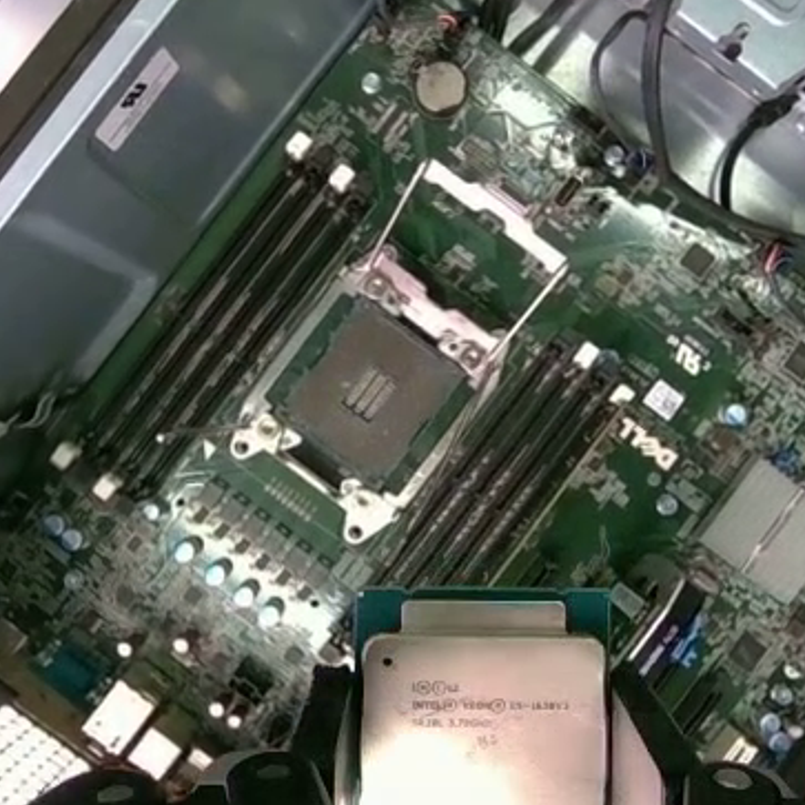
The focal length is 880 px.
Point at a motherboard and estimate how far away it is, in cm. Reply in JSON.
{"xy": [451, 355], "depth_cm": 34.4}
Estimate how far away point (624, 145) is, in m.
0.35
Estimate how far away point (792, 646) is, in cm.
34.9
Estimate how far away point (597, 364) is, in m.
0.34
